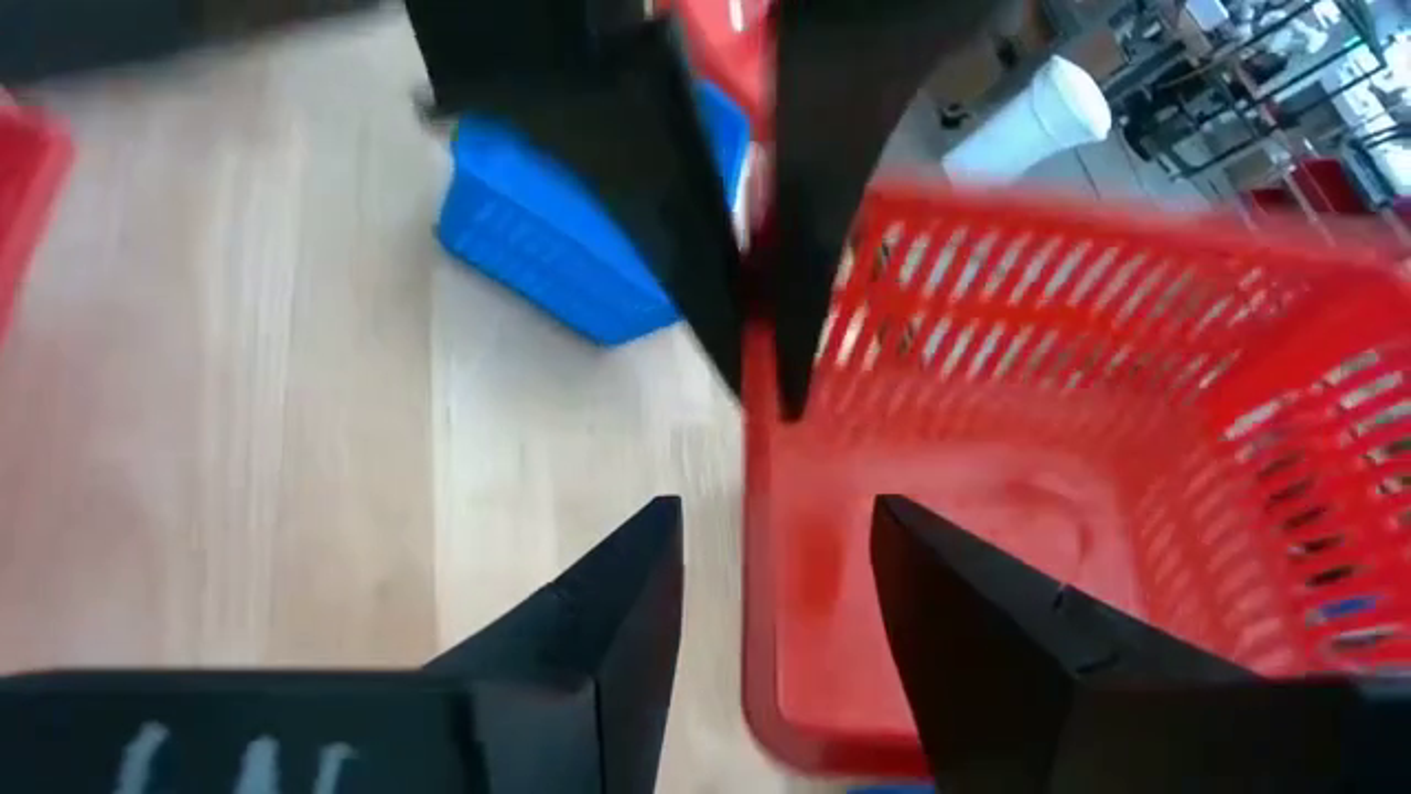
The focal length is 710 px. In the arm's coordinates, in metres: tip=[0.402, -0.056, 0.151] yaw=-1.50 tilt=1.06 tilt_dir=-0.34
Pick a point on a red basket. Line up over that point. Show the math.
Red basket: pixel (1114, 382)
Going straight down, the gripper lands at: (438, 687)
Gap right in the picture: about 0.111 m
Gap up in the picture: about 0.063 m
Picture right, in the arm's axes = (cos(yaw), sin(yaw)) = (cos(-1.50), sin(-1.50)) = (0.071, -0.997)
Picture up, in the arm's axes = (-sin(yaw), cos(yaw)) = (0.997, 0.071)
Move = gap right * picture right + gap up * picture up = 0.111 * (0.071, -0.997) + 0.063 * (0.997, 0.071) = (0.071, -0.106) m
New position = tip + move = (0.402, -0.056) + (0.071, -0.106) = (0.473, -0.162) m
Length of the move = sqrt(0.071^2 + (-0.106)^2) = 0.128 m
Lined up before moving (within 0.02 m)? 0.128 >= 0.02, so no
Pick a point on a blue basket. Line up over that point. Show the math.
Blue basket: pixel (525, 228)
Going straight down, the gripper lands at: (438, 687)
Gap right in the picture: about -0.014 m, ignoring height (the point only appears right of the landing spot because of the viewpoint)
Gap up in the picture: about 0.149 m
Picture right, in the arm's axes = (cos(yaw), sin(yaw)) = (cos(-1.50), sin(-1.50)) = (0.071, -0.997)
Picture up, in the arm's axes = (-sin(yaw), cos(yaw)) = (0.997, 0.071)
Move = gap right * picture right + gap up * picture up = -0.014 * (0.071, -0.997) + 0.149 * (0.997, 0.071) = (0.148, 0.025) m
New position = tip + move = (0.402, -0.056) + (0.148, 0.025) = (0.550, -0.031) m
Length of the move = sqrt(0.148^2 + 0.025^2) = 0.150 m
Lined up before moving (within 0.02 m)? 0.150 >= 0.02, so no
